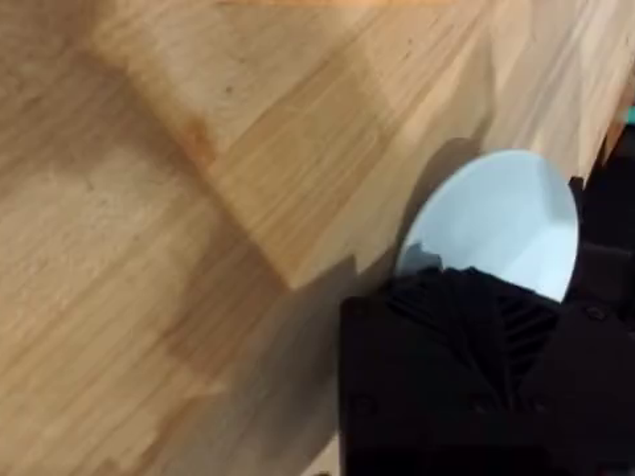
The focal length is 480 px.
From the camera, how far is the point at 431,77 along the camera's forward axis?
0.622ft

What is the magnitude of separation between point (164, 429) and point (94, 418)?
0.020 m

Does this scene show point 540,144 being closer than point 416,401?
No

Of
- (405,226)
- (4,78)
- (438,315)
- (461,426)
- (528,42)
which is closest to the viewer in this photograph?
(4,78)

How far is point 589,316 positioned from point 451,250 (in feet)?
0.188

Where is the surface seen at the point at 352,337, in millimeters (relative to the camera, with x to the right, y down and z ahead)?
(11, 31, 147)

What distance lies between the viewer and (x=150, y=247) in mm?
102

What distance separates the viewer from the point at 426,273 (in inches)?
7.29

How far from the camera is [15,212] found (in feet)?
0.263

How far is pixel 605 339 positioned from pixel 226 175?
0.121 metres

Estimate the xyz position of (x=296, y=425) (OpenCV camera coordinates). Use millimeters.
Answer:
(-7, 63, 161)

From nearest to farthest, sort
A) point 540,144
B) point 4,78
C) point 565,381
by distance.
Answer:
point 4,78 < point 565,381 < point 540,144

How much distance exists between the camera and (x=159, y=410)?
11.3cm

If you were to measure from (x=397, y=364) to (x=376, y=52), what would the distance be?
97 mm

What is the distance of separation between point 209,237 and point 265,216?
0.062 feet

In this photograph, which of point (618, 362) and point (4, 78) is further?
point (618, 362)

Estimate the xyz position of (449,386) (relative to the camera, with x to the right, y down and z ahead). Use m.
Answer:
(0.036, 0.040, 0.130)

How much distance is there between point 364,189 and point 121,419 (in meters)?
0.101

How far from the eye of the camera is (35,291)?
85mm

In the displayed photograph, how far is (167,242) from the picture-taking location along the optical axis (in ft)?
0.345

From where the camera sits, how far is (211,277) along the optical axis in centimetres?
11.7

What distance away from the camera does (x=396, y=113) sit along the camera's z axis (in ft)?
0.565

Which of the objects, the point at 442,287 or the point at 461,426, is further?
the point at 442,287
